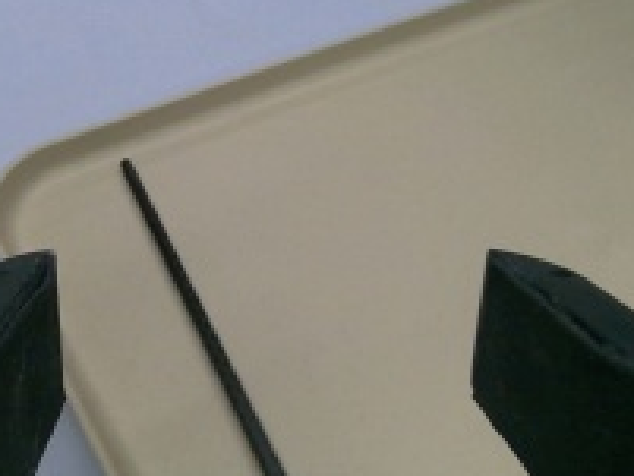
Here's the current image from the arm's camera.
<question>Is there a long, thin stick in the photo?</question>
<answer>Yes, there is a long, thin stick in the photo.</answer>
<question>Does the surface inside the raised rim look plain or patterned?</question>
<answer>Plain, with no bold pattern</answer>
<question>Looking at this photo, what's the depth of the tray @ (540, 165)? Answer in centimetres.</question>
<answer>28.7cm.</answer>
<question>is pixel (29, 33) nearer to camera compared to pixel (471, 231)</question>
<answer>Nope.</answer>
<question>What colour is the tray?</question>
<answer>The tray is beige.</answer>
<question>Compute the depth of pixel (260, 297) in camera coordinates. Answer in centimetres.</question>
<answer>22.5cm.</answer>
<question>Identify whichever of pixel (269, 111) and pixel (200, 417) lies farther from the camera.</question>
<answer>Pixel (269, 111).</answer>
